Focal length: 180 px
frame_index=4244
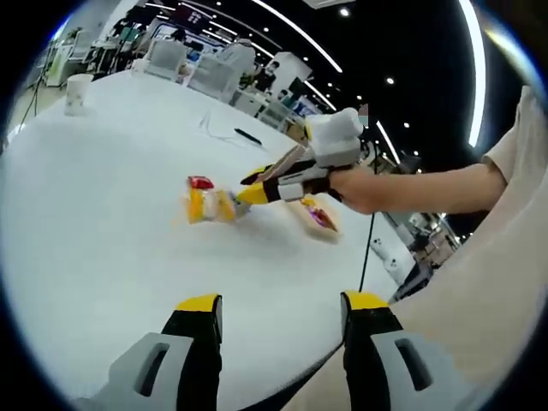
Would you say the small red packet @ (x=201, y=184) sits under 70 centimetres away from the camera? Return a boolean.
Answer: True
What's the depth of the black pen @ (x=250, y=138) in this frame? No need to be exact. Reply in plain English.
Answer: Around 62 centimetres.
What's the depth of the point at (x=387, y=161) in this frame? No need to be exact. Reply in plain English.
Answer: Its depth is about 469 centimetres.
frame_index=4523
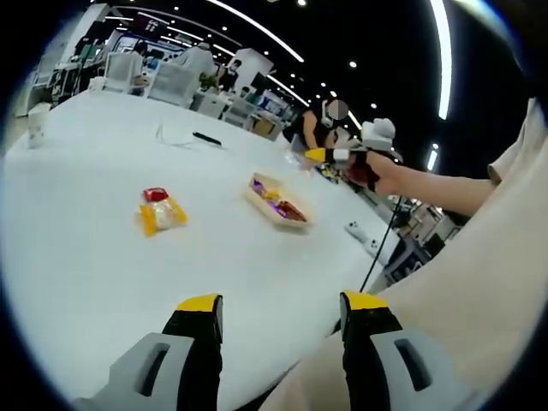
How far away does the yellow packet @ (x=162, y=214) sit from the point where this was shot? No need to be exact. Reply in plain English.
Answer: Maybe 22 centimetres.
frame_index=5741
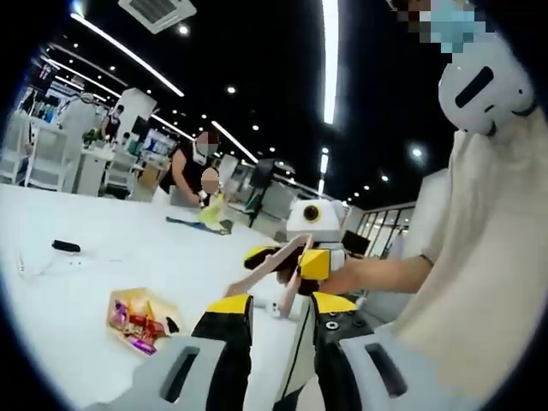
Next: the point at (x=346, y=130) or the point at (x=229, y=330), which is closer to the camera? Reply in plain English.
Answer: The point at (x=229, y=330) sits closer.
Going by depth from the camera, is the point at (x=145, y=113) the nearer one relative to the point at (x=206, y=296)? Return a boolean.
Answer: False
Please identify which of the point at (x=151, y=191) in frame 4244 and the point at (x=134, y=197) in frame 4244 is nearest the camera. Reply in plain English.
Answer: The point at (x=134, y=197) in frame 4244 sits closer.
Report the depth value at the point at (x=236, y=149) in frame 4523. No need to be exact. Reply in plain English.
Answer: Its depth is about 71 centimetres.
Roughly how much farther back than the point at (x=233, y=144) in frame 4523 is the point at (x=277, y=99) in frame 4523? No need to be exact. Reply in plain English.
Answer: It's 392 centimetres deeper.
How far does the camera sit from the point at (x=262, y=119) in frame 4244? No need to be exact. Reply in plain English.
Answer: I'd say 281 centimetres.
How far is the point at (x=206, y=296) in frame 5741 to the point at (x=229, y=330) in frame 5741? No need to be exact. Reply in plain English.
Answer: Around 55 centimetres, point to point.
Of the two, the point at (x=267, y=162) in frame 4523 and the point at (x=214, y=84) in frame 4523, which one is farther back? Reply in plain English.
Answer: That would be the point at (x=214, y=84) in frame 4523.
